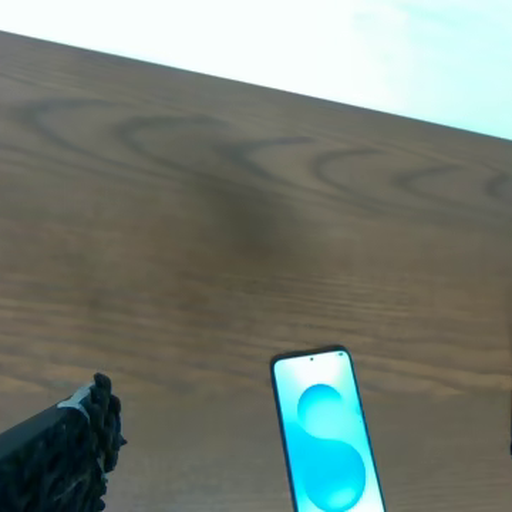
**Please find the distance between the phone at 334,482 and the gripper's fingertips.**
Approx. 32.3 cm

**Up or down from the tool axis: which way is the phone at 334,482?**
Down

